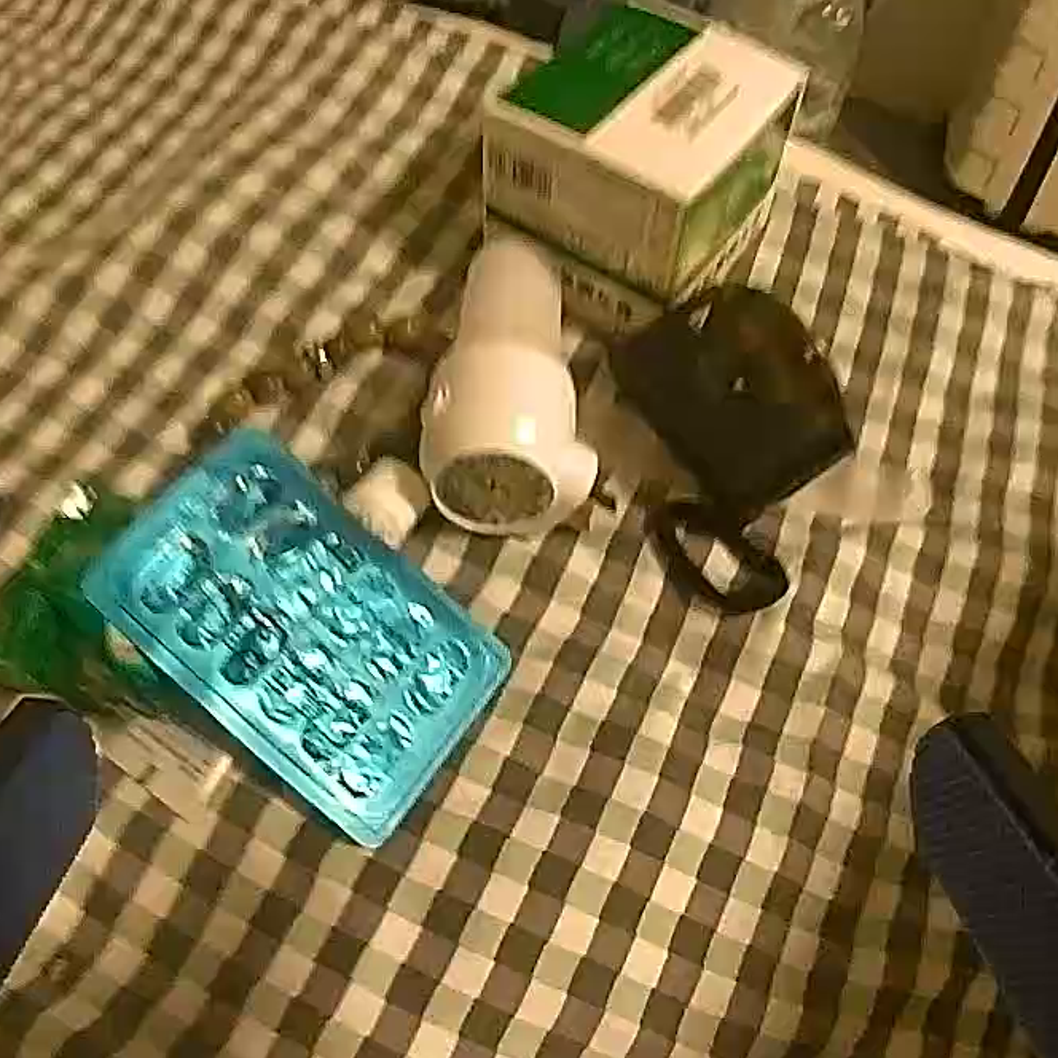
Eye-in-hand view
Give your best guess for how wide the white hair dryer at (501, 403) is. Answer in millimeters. 43
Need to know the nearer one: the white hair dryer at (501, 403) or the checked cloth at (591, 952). checked cloth
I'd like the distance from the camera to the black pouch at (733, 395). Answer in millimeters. 288
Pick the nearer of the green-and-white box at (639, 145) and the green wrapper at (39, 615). green wrapper
